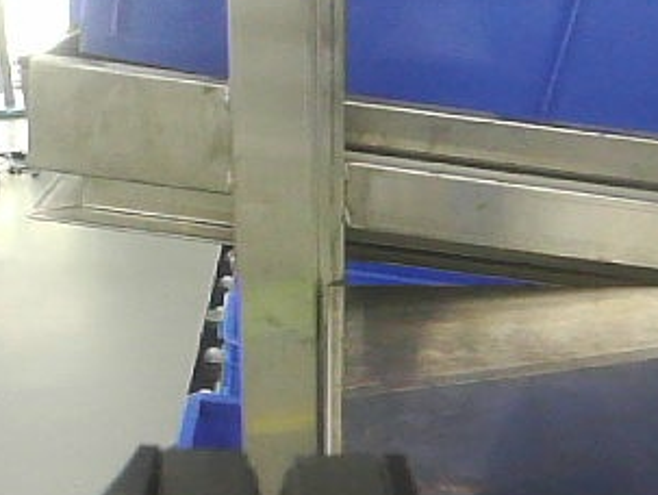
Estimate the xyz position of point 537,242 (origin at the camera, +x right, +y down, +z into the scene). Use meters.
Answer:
(0.120, -0.003, 0.633)

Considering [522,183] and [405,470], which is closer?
[405,470]

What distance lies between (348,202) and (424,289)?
0.072 meters

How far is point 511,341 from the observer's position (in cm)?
55.1

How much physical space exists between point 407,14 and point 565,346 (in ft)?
0.874

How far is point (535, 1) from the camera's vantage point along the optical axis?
71.1 cm

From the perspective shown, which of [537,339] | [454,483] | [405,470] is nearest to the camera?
[405,470]

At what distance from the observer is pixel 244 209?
23.64 inches

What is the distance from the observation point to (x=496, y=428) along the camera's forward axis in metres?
0.454

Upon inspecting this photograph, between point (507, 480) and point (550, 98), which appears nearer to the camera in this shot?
point (507, 480)

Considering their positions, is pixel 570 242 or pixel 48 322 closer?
pixel 570 242

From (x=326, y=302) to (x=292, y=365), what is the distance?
50 mm

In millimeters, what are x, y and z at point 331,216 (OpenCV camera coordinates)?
(1, -18, 609)

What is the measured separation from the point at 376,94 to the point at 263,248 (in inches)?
6.61

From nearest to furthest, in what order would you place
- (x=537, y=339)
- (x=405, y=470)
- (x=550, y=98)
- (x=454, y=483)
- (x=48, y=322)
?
(x=405, y=470)
(x=454, y=483)
(x=537, y=339)
(x=550, y=98)
(x=48, y=322)

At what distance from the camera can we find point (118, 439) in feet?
6.312

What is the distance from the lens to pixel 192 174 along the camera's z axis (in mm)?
643

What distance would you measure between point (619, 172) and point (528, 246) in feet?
0.275

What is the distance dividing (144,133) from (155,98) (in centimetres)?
2.2

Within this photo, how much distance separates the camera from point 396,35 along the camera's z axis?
0.711 metres

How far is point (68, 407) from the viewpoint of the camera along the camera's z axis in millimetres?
2043

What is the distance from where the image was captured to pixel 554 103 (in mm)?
733

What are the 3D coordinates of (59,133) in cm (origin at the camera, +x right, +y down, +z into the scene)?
(-16.2, -6.9, 63.3)
